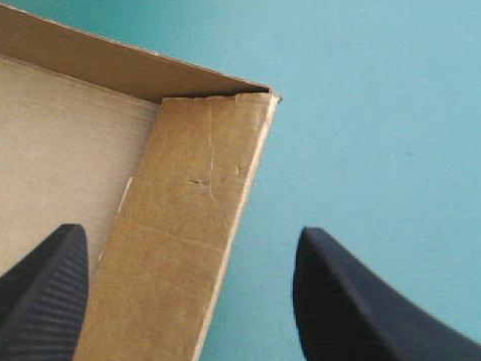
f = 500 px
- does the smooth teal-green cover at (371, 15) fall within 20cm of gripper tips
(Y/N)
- N
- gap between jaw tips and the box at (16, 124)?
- About 28.8cm
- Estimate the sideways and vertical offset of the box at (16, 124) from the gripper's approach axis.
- 13.0cm to the left; 5.6cm down
